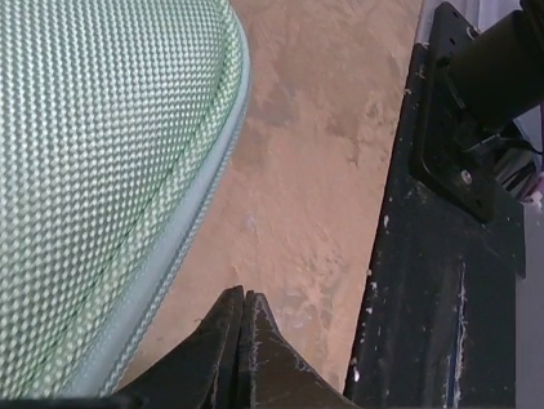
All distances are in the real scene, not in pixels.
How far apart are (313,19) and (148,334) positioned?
0.23m

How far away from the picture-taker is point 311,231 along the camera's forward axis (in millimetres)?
244

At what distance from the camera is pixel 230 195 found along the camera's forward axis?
0.22 m

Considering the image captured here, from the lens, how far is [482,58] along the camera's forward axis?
334 millimetres

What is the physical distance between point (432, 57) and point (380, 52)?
49 millimetres

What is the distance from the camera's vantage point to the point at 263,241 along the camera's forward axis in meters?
0.22

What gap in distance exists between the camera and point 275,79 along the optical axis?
10.70 inches

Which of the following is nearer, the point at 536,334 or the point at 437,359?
the point at 437,359

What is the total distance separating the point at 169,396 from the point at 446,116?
12.44 inches

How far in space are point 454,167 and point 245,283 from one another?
18.5 centimetres

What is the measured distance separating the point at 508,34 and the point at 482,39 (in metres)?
0.02

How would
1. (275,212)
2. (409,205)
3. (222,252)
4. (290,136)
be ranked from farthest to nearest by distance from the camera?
(409,205) → (290,136) → (275,212) → (222,252)

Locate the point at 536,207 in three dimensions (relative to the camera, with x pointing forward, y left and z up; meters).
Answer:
(0.384, -0.203, -0.002)

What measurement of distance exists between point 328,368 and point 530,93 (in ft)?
0.74

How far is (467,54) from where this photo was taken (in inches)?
13.65

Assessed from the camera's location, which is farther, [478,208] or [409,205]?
[478,208]

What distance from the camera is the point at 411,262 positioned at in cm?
27.5

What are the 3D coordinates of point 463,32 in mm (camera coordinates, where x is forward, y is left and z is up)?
(421, -159, 143)

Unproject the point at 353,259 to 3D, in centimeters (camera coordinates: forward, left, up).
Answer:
(25.3, -4.1, -2.8)

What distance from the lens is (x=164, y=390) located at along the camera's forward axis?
0.08 meters

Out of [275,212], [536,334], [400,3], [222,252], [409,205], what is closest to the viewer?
[222,252]

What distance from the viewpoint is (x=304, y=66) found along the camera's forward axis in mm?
292

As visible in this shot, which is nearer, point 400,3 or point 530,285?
point 530,285
